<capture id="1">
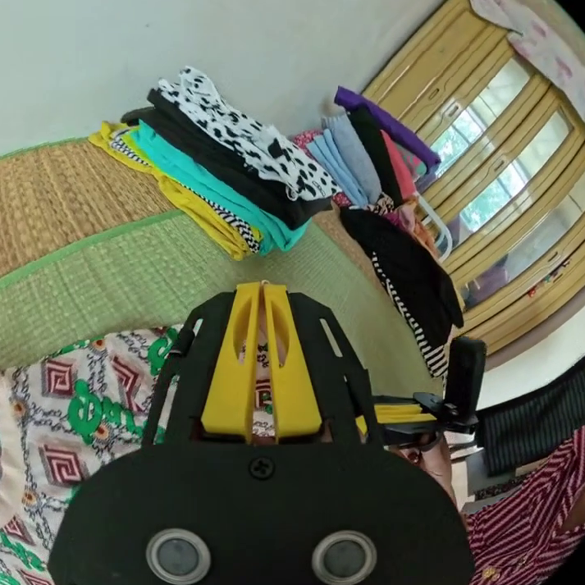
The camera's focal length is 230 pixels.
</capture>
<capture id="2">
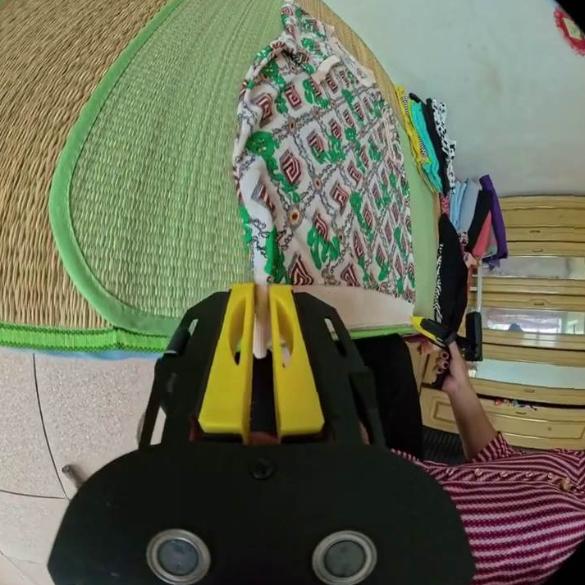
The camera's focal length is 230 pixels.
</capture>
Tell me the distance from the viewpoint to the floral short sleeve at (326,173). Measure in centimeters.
Approximately 31.7 cm.
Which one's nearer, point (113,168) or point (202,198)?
The nearer one is point (113,168).
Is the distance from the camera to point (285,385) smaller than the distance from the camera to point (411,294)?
Yes.
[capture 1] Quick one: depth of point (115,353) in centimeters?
Approximately 18.3 cm.
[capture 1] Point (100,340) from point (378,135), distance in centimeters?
Straight line: 103.7 cm.
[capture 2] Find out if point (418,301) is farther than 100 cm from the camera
No.
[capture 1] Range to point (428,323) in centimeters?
Roughly 67.5 cm from the viewpoint.
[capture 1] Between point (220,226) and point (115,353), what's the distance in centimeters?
Around 24.0 cm, point to point.
